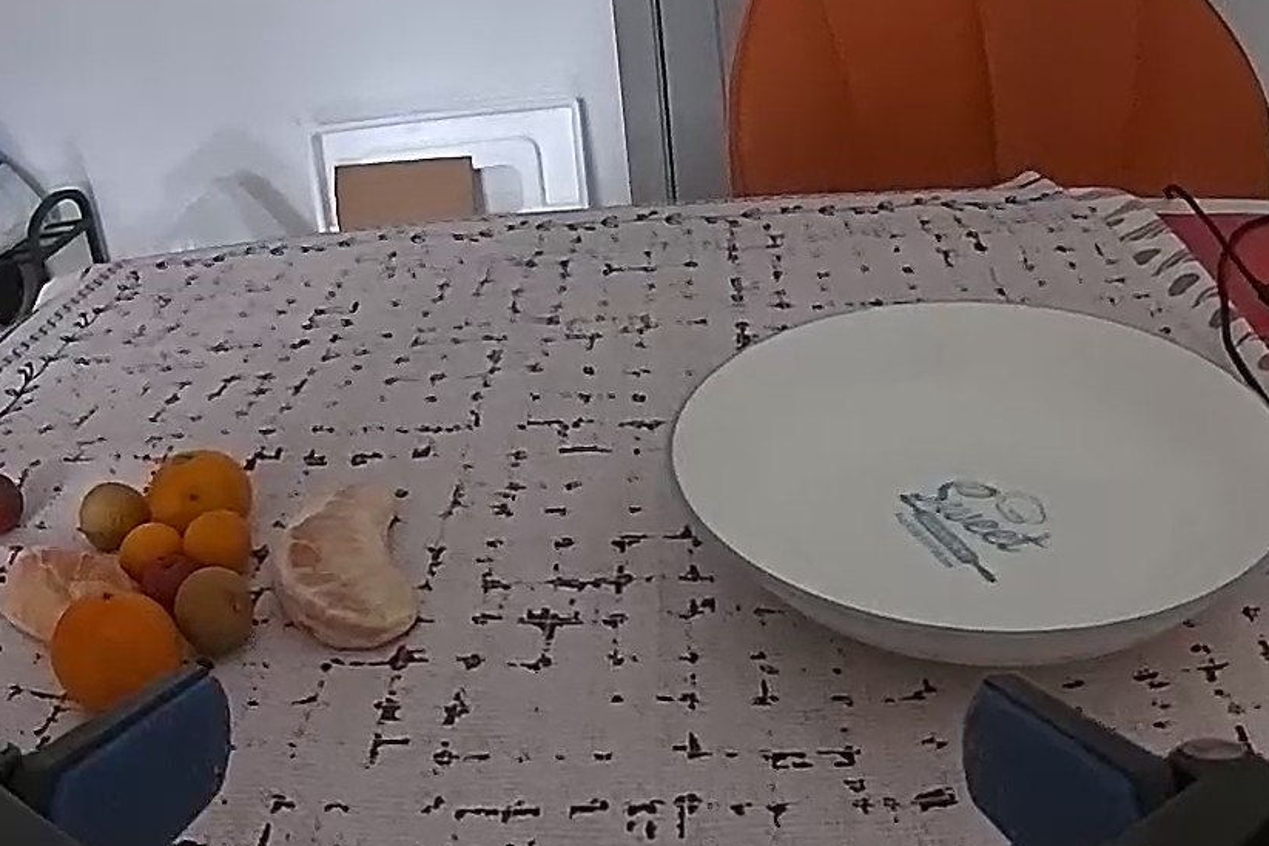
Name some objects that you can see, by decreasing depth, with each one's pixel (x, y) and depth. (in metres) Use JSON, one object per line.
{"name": "brown cardboard box", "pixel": [395, 193], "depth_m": 1.910}
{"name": "orange fruit", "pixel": [191, 484], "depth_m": 0.401}
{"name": "orange fruit", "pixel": [222, 538], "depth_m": 0.386}
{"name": "orange fruit", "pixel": [148, 543], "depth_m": 0.383}
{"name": "peeled citrus segment", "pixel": [336, 575], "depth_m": 0.359}
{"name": "brown kiwi fruit", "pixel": [213, 607], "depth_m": 0.347}
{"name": "orange fruit", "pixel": [104, 651], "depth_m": 0.319}

